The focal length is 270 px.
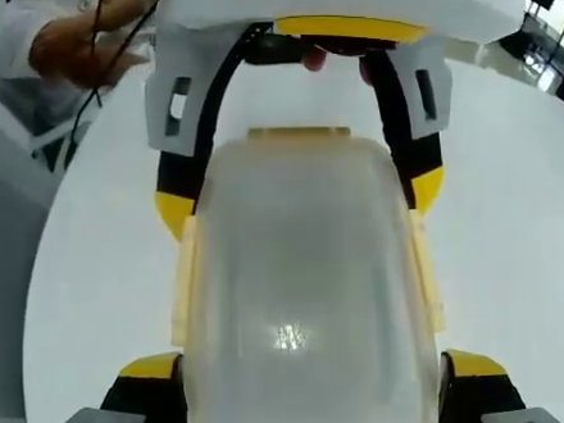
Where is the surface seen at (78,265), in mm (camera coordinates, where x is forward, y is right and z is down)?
(194, -188, 46)

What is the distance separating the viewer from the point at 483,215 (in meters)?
0.204

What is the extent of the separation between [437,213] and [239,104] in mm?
235

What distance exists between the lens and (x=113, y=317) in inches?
6.73

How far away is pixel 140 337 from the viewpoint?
16.3cm

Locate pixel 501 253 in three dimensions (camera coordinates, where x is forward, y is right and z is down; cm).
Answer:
(18.3, 19.5, 3.5)

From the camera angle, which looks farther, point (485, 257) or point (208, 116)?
point (485, 257)

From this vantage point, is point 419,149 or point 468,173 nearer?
point 419,149

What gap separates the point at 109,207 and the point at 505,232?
1.244 ft

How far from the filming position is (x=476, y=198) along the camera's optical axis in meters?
0.214

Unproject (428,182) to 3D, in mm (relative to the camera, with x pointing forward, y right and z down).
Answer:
(124, 74, -16)

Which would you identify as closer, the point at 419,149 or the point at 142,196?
the point at 419,149

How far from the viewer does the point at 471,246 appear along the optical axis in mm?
188

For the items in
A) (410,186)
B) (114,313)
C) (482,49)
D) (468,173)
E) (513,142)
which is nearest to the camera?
(410,186)

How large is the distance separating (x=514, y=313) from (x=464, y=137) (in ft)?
0.676

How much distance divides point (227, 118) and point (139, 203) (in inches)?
4.96

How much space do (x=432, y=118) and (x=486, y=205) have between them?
17.4cm

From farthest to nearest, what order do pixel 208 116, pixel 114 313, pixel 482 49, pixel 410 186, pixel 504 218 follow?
pixel 482 49
pixel 504 218
pixel 114 313
pixel 410 186
pixel 208 116

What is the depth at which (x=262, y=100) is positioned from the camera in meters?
0.291

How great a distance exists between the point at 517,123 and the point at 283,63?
370 millimetres

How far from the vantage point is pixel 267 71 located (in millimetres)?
329

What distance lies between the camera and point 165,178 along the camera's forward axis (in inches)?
4.71

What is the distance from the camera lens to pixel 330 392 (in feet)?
0.370
